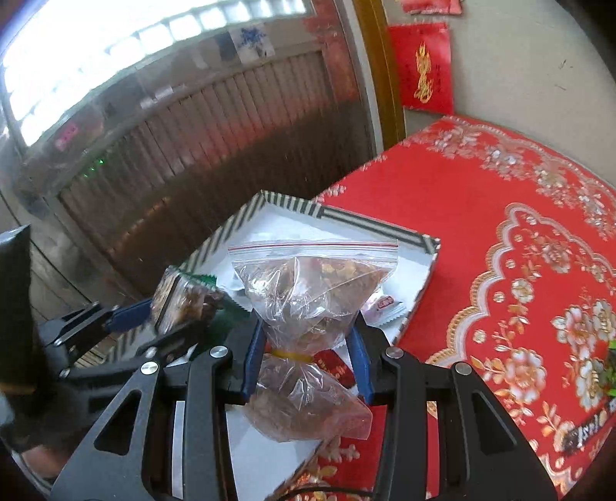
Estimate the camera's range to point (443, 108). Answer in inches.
~17.5 in
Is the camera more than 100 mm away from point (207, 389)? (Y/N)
N
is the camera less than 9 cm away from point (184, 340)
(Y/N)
N
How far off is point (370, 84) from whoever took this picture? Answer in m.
~0.496 m
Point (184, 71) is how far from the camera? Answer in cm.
~26.8 cm
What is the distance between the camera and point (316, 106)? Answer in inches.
~18.7 in
